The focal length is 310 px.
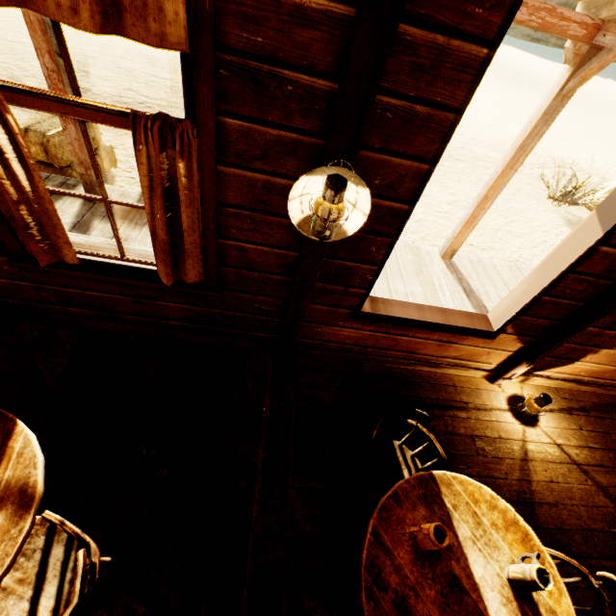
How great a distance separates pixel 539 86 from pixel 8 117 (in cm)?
3478

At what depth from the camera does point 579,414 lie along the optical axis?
3344mm

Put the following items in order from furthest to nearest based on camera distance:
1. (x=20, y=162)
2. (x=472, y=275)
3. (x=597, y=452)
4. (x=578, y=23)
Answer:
(x=472, y=275) → (x=597, y=452) → (x=578, y=23) → (x=20, y=162)

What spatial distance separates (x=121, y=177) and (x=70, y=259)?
12.2 feet

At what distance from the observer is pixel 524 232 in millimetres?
6934

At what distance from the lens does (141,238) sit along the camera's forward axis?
12.1ft

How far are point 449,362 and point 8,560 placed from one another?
11.0 ft

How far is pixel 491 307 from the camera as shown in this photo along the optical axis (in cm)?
423

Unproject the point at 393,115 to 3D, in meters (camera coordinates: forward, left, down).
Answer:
(1.51, -0.42, -0.94)

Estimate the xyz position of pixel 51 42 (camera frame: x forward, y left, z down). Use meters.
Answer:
(2.87, 2.39, -2.47)

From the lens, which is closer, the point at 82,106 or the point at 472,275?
the point at 82,106

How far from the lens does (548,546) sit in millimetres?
2424

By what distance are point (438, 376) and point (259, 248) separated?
2362mm

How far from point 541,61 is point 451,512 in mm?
63448

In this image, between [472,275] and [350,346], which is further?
[472,275]

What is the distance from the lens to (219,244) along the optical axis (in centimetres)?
211

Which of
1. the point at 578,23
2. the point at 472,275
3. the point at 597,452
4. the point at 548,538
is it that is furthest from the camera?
the point at 472,275

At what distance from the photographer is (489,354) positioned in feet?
10.1

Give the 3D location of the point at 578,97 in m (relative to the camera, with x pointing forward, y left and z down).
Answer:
(25.06, -22.05, -17.11)

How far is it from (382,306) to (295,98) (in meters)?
1.74

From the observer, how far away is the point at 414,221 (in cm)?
620

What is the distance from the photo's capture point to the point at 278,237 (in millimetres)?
2059

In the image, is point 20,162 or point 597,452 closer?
point 20,162
